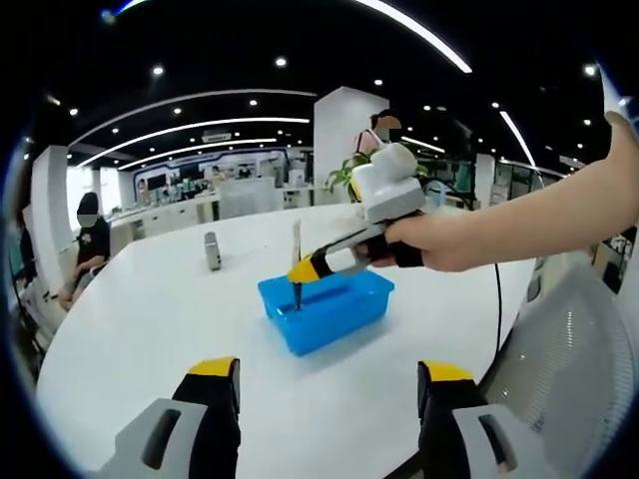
Operator: Report the depth value at the surface at column 401, row 224.
A) 20.0 cm
B) 46.2 cm
C) 70.3 cm
D) 30.4 cm
Robot: A) 20.0 cm
Operator: How far apart, point to point, are the blue container located at column 334, row 310 and the surface at column 378, row 241?
A) 9.4 cm
B) 4.6 cm
C) 19.0 cm
D) 38.6 cm
Robot: A) 9.4 cm
Operator: Which is nearer to us in this shot, the blue container located at column 334, row 310 or the surface at column 215, row 175?
A) the blue container located at column 334, row 310
B) the surface at column 215, row 175
Robot: A) the blue container located at column 334, row 310
Operator: Based on this photo, what's the distance between the surface at column 274, row 309 and the surface at column 412, row 235?
A) 17.8 cm
B) 28.6 cm
Robot: A) 17.8 cm
